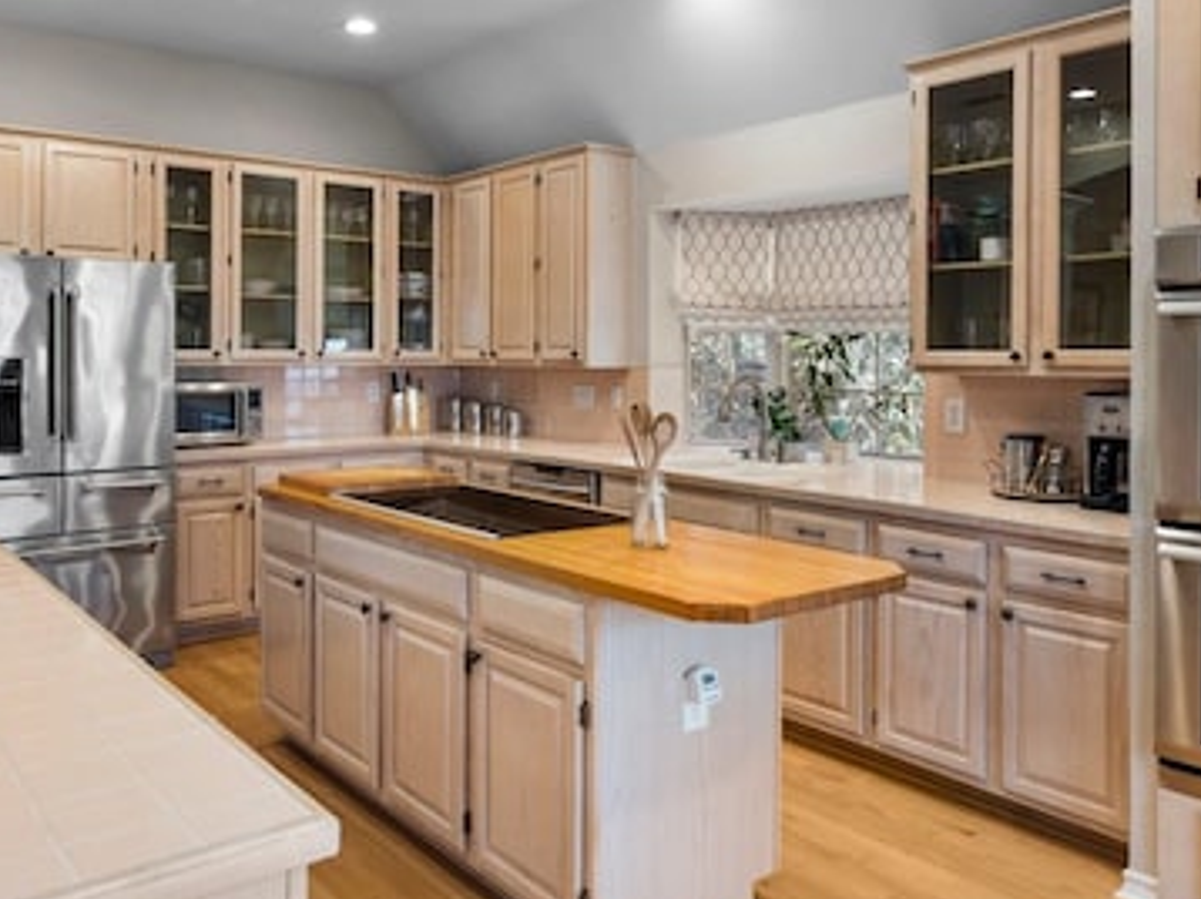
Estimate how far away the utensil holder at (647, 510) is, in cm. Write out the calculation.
Edge pixels: (648, 475), (650, 548)
Actual span ≈ 17.6 cm
Span in pixels = √((650 - 648)² + (548 - 475)²) = 73 px
Focal length ≈ 1060 px
Distance = focal length · actual span / span in pixels = 1060 · 17.6 / 73 = 255.6 cm
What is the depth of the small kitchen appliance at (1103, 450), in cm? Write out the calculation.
Edge pixels: (1106, 390), (1106, 509)
Actual span ≈ 37.1 cm
Span in pixels = 509 - 390 = 119 px
Distance = focal length · actual span / span in pixels = 1060 · 37.1 / 119 = 330.5 cm
